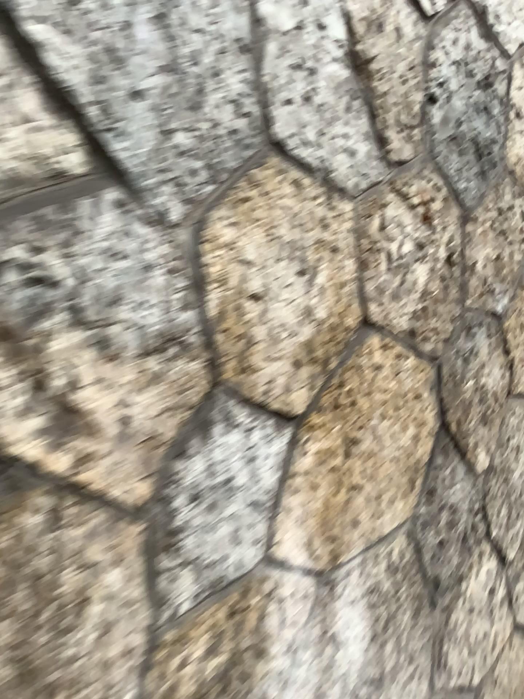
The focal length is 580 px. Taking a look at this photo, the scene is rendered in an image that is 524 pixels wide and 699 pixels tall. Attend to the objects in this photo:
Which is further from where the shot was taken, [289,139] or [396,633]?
[396,633]

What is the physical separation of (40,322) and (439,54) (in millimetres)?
1040

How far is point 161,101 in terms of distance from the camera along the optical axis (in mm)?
789

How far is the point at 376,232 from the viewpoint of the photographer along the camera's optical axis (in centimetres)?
113

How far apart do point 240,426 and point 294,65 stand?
597 mm

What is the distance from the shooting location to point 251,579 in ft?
3.18

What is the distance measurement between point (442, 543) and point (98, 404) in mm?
1006

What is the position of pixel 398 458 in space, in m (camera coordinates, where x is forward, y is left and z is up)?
(1.25, -0.30, -0.25)

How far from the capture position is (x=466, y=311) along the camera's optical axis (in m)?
1.39

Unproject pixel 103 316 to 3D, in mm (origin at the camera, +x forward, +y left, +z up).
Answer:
(745, 203, 32)

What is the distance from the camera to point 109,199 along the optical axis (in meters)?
0.75

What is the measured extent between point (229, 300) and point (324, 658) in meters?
0.73

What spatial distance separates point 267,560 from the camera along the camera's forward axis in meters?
0.99

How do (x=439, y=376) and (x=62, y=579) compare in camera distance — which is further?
(x=439, y=376)

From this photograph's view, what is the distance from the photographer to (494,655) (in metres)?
1.66

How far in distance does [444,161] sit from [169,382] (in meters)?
0.84

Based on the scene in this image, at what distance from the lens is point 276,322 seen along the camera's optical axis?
0.96 m

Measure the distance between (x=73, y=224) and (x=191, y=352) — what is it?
25 cm

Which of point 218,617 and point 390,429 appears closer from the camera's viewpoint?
point 218,617

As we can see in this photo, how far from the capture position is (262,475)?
961mm

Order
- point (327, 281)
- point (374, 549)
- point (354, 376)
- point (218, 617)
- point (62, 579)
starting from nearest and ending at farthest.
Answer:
point (62, 579), point (218, 617), point (327, 281), point (354, 376), point (374, 549)

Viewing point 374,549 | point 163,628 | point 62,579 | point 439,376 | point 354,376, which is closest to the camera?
point 62,579

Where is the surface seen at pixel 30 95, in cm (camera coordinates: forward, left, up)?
(67, 27, 29)
